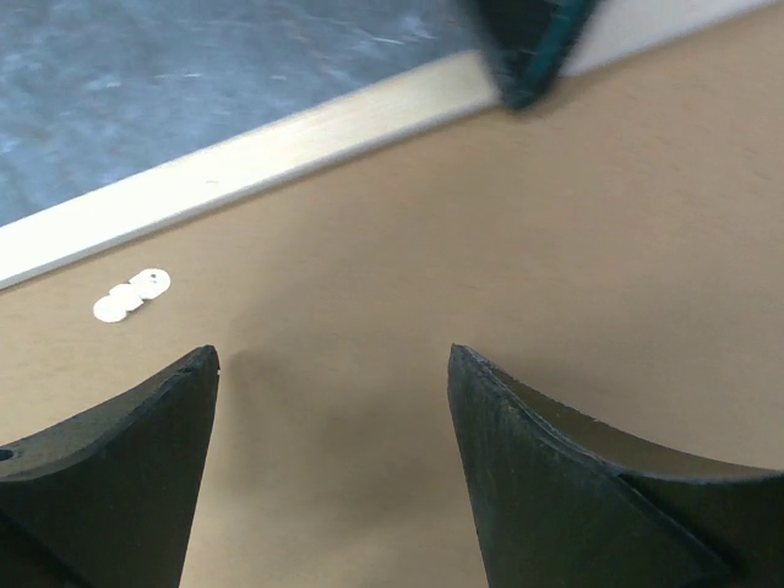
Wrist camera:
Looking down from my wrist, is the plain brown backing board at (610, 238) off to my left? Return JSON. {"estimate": false}
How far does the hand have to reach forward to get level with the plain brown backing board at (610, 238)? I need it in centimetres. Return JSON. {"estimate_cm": 3.3}
